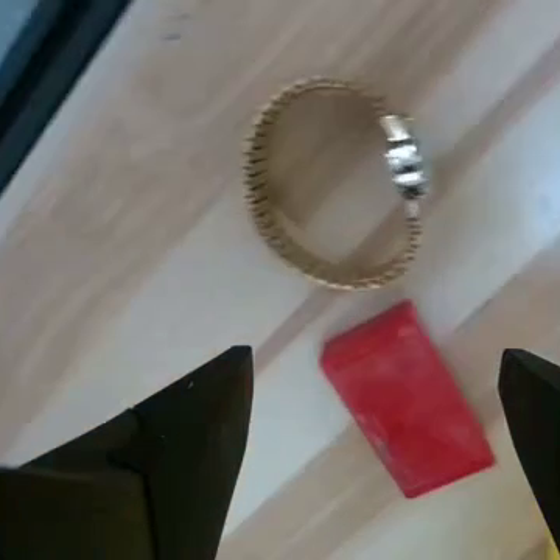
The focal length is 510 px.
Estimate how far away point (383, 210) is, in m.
0.159
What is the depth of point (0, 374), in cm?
18.6
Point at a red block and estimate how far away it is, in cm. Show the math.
Location: (383, 366)
Opposite edges: (361, 326), (449, 482)
Span in the image = √((449 − 361)² + (482 − 326)²) = 179 px
Actual span ≈ 6.1 cm
Distance from the camera = focal length × actual span / span in the image = 510 × 6.1 / 179 = 17.4 cm
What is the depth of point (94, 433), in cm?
6.8
